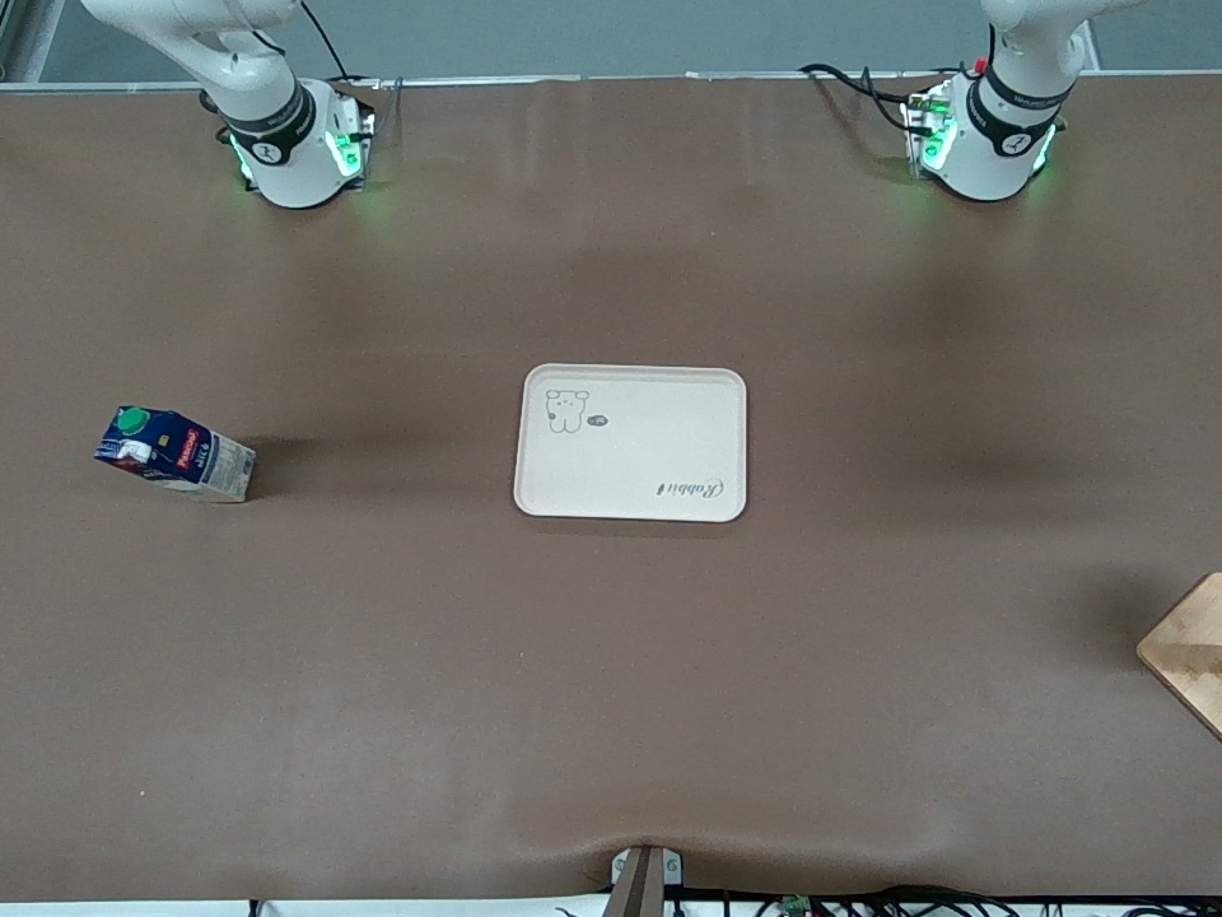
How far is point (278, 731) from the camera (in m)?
1.016
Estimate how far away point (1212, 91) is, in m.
1.343
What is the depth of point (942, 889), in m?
0.943
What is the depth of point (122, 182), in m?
1.308
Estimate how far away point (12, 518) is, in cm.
112.0
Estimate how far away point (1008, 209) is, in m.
1.255
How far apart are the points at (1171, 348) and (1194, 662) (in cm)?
43.9
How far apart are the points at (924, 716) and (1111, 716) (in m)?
0.223
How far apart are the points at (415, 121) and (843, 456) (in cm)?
85.5
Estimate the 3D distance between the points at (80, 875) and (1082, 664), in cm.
120.9
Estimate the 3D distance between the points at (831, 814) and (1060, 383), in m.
0.655
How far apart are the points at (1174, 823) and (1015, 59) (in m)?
0.931
